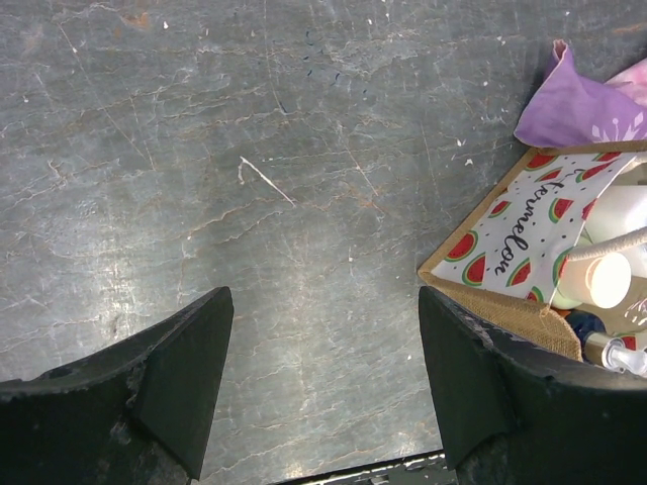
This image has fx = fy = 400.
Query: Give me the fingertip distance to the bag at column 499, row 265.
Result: 27.4 centimetres
